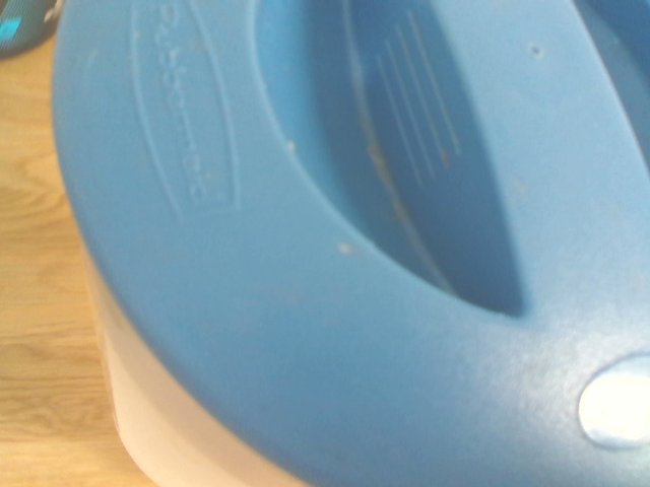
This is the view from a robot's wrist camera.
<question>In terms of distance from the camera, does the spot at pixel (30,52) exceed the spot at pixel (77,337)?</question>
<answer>yes</answer>
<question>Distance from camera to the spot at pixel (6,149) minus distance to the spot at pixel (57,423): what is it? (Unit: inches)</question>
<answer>3.1 inches</answer>
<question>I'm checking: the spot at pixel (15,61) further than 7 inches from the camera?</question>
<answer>yes</answer>
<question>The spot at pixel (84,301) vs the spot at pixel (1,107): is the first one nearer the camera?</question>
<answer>yes</answer>
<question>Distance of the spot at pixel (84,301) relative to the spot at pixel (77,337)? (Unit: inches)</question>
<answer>0.8 inches</answer>
